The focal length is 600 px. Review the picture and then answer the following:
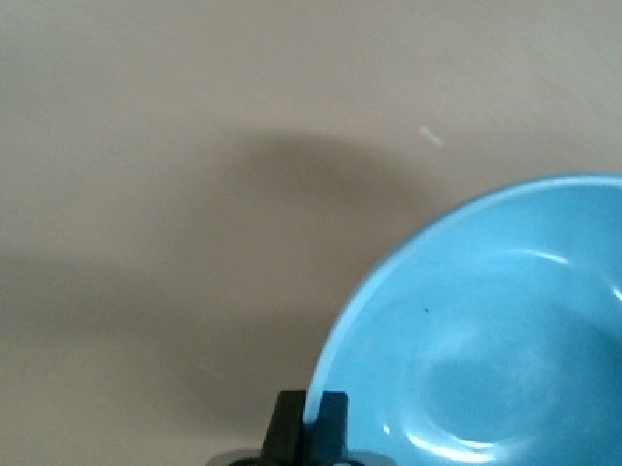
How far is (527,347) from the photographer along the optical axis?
172 mm

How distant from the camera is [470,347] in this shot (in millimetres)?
172

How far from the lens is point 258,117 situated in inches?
9.15

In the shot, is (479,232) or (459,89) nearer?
(479,232)

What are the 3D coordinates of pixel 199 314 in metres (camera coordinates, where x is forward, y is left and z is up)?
(0.251, 0.045, -0.033)

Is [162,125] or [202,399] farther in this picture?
[202,399]

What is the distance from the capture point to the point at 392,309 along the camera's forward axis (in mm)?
165

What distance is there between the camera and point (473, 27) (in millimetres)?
231

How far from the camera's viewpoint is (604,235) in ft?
0.493

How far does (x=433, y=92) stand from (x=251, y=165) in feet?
0.255

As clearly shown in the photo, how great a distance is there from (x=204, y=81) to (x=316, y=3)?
51 mm

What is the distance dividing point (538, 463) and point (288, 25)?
172mm

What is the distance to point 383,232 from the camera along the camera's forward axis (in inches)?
9.82

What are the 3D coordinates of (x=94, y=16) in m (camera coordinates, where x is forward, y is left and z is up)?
(0.218, 0.077, 0.077)

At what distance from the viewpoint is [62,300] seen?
0.798ft

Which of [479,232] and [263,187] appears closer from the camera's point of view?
[479,232]

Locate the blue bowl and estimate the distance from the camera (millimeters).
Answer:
(577,375), 172 millimeters

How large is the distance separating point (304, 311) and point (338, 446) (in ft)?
0.404
